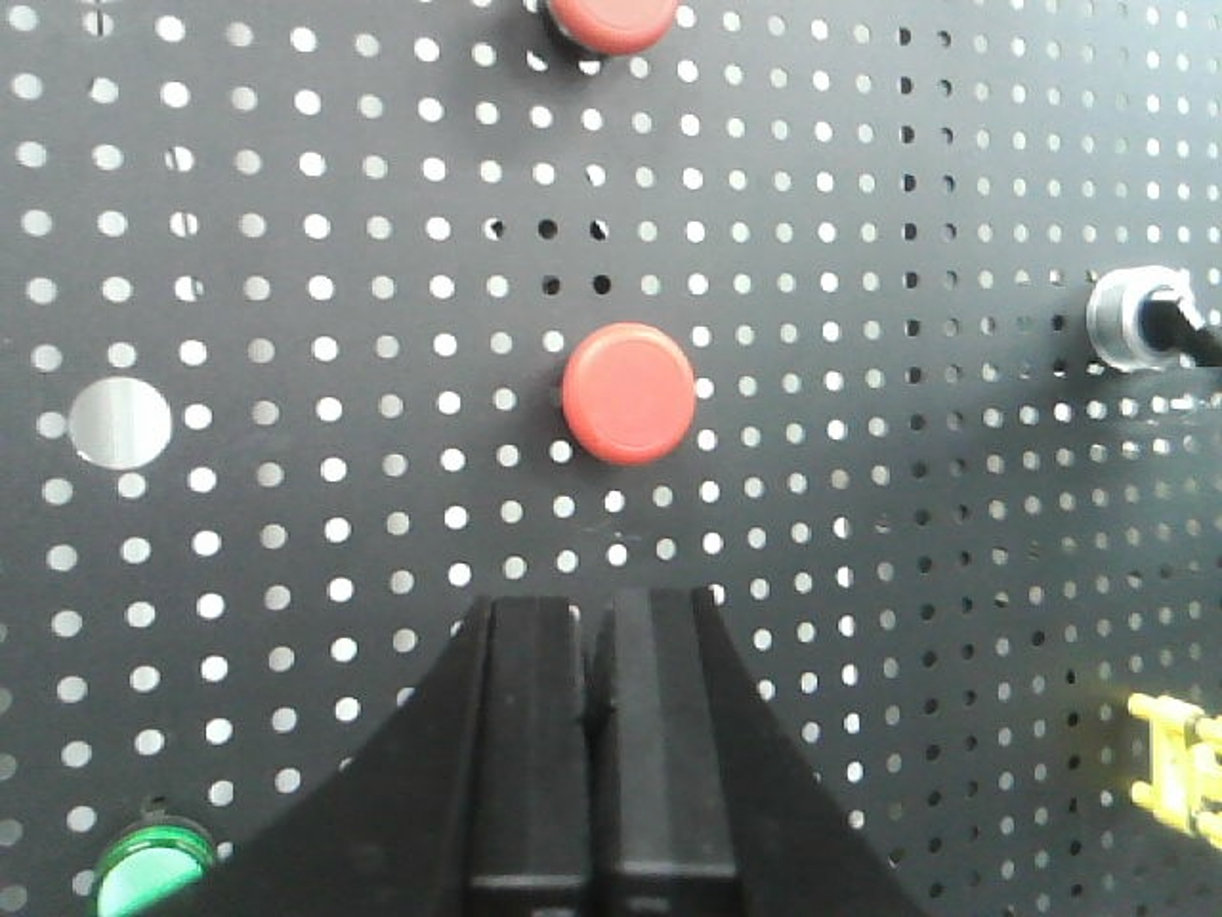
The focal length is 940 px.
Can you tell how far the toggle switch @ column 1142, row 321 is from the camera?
32.6 centimetres
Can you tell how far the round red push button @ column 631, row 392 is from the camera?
25.1 centimetres
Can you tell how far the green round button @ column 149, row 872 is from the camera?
21.9 centimetres
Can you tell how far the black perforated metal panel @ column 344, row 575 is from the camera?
24.8 centimetres
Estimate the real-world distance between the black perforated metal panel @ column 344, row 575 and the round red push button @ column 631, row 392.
9.0 centimetres
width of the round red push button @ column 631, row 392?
3.8 centimetres
